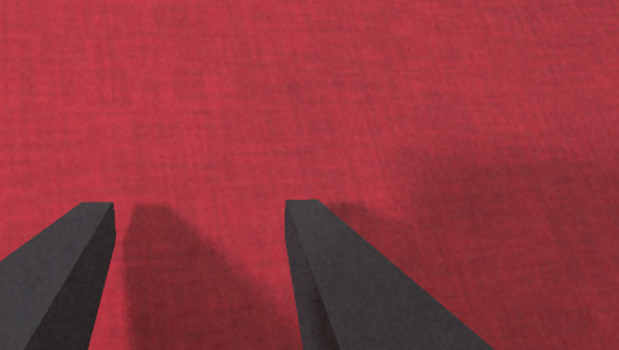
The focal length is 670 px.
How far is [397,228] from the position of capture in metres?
0.193

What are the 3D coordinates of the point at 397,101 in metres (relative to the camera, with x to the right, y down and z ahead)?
(0.026, -0.023, 0.212)

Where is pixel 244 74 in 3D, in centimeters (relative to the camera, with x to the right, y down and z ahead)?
(-1.9, -3.0, 19.6)

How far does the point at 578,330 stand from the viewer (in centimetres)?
20.0

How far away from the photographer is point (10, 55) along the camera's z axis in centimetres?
17.0

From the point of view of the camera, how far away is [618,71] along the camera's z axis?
25.4 centimetres

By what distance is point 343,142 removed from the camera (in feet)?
0.651

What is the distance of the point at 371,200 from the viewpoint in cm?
19.3

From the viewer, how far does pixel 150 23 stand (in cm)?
19.1

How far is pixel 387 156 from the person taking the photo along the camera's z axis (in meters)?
0.202

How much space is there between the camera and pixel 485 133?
219 mm
